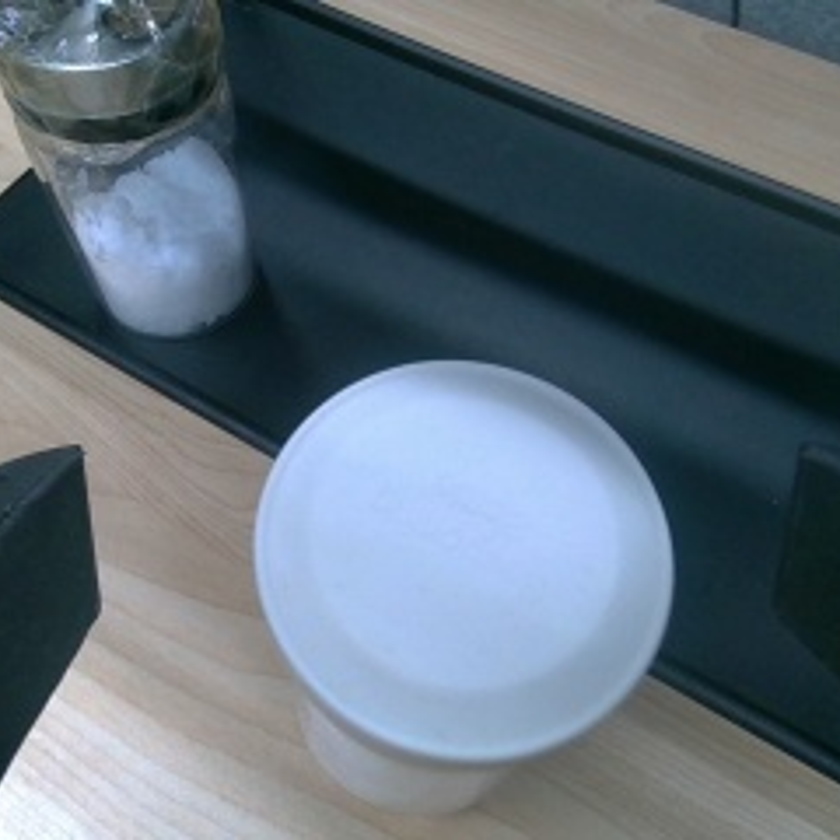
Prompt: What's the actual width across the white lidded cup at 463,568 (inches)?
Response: 2.4 inches.

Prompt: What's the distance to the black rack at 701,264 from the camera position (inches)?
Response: 12.5 inches.

